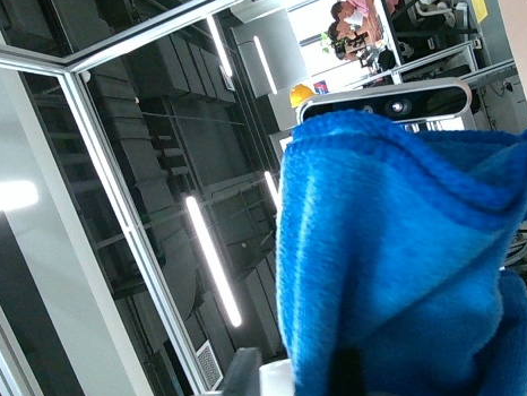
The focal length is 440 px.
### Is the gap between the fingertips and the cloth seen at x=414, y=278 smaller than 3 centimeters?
no

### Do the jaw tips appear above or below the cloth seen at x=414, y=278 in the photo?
below

